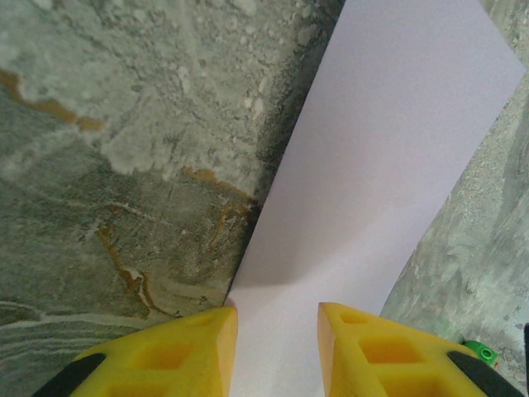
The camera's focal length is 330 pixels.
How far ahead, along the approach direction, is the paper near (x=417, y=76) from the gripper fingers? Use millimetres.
35 millimetres
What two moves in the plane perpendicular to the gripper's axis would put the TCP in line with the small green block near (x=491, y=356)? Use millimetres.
221 millimetres right / 210 millimetres down
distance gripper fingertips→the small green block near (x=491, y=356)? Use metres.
0.344 metres
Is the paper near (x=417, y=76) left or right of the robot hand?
Right
